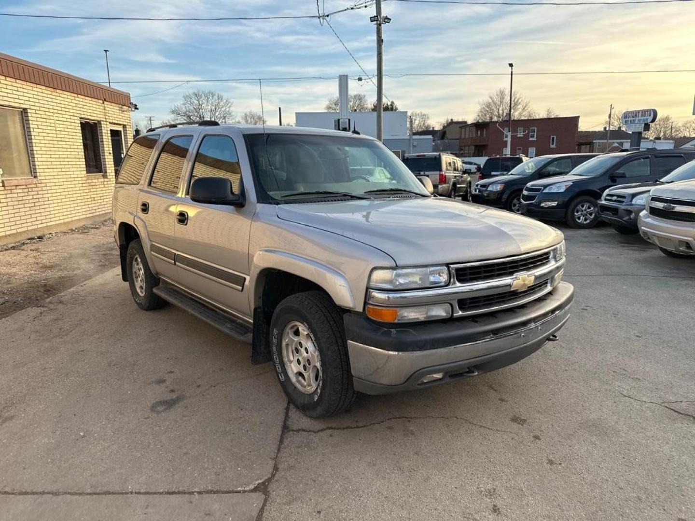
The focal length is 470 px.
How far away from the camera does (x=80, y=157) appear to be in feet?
35.9

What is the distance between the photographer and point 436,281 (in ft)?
8.23

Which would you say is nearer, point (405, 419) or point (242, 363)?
point (405, 419)

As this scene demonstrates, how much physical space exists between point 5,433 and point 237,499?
172 cm

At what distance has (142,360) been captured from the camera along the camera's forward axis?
4062 mm

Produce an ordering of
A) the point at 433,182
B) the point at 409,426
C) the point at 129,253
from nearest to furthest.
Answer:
the point at 409,426 < the point at 129,253 < the point at 433,182

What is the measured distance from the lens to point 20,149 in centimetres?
912

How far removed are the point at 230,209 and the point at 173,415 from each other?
1497 mm

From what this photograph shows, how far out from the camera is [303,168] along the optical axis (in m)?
3.69

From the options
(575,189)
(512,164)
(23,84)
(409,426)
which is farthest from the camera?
(512,164)

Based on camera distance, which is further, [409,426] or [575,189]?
[575,189]

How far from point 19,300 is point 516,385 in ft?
18.8

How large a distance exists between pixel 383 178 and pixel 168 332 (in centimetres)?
262

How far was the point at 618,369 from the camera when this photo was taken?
149 inches

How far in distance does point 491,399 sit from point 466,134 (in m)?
73.5

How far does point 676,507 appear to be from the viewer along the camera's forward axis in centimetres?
229

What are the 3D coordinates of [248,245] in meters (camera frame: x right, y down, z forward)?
(-0.70, -0.11, 3.30)

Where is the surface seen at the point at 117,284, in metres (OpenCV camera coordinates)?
(-3.23, 0.34, 6.61)

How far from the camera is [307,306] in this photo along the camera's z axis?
2.84m

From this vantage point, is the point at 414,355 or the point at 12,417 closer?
the point at 414,355

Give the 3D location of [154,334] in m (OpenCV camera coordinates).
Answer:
(-1.92, 0.73, 4.67)

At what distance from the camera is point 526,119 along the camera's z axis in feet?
200

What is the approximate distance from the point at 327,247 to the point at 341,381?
798 mm
